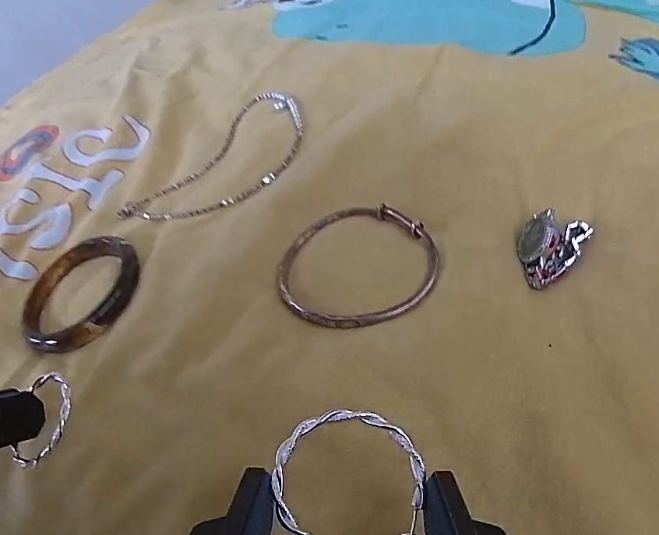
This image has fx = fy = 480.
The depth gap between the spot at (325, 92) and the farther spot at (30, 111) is 200 mm.
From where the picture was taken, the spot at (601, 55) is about 310 mm away.
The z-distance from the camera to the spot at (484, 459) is 136 mm.
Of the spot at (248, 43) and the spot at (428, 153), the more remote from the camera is the spot at (248, 43).
